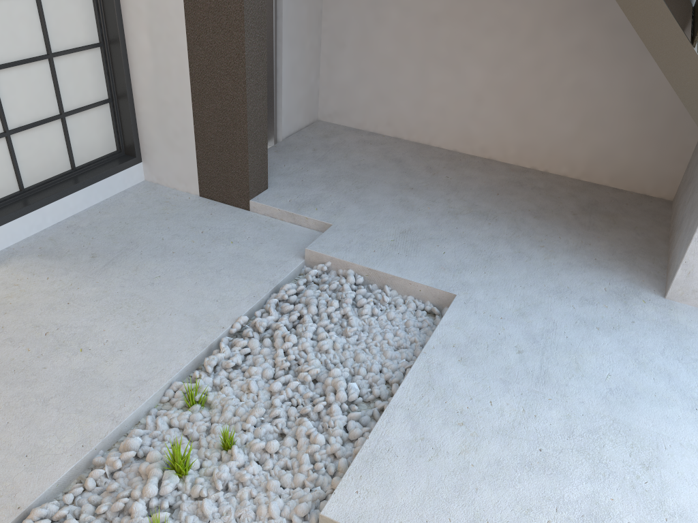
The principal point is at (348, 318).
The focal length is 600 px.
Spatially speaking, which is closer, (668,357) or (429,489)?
(429,489)

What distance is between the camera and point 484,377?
2.05 m

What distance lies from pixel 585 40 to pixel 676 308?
5.22 feet

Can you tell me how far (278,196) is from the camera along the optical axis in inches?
121

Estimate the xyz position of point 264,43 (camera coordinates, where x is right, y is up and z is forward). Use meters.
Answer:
(-0.38, 1.24, 2.73)

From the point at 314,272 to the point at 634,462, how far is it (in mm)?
1443

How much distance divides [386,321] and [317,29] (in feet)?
7.43

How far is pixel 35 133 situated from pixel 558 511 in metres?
2.61

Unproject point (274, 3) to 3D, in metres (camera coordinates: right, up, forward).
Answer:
(-0.41, 1.73, 3.29)

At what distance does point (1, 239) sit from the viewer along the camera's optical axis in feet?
8.45

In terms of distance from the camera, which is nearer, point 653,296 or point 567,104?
point 653,296

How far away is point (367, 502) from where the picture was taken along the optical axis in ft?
5.26

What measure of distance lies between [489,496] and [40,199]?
2.30m

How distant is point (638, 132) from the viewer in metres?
3.30

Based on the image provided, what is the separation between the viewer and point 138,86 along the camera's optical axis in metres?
2.96

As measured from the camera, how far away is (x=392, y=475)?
168 cm

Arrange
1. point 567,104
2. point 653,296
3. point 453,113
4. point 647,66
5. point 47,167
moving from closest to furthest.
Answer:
point 653,296
point 47,167
point 647,66
point 567,104
point 453,113

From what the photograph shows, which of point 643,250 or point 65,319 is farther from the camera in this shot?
point 643,250

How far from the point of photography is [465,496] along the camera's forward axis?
164cm

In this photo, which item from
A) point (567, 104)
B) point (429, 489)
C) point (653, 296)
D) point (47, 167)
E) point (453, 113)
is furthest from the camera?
point (453, 113)

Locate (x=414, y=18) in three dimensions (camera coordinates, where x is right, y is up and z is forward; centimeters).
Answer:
(38, 174, 350)

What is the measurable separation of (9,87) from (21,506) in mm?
1819

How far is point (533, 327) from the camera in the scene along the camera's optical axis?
2306mm
